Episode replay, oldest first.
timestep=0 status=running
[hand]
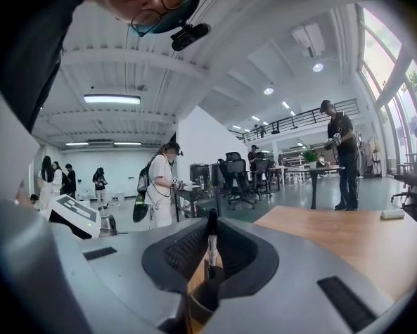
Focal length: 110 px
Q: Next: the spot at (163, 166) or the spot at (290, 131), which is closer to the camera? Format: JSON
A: {"result": "spot at (163, 166)"}
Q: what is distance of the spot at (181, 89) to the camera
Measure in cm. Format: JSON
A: {"result_cm": 197}
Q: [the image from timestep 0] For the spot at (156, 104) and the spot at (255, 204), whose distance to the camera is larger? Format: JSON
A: {"result": "spot at (156, 104)"}
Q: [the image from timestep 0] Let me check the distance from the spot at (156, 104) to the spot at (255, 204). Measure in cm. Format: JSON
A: {"result_cm": 334}
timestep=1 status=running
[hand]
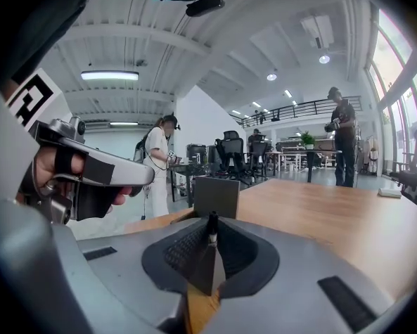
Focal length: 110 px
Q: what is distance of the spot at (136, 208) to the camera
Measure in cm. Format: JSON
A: {"result_cm": 181}
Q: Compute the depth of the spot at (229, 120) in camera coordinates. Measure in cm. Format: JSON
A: {"result_cm": 445}
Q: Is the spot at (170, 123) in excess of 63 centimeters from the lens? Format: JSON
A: {"result": true}
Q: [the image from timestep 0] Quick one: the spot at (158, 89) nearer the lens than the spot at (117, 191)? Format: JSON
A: {"result": true}
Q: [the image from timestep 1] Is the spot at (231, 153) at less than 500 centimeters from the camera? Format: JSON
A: {"result": true}
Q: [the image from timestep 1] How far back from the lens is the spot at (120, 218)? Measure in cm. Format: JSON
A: {"result_cm": 142}
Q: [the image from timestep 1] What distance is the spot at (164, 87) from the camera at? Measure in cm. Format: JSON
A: {"result_cm": 234}
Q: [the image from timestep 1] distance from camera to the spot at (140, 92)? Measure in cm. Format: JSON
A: {"result_cm": 229}
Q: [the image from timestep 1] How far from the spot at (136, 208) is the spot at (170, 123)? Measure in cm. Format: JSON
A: {"result_cm": 175}
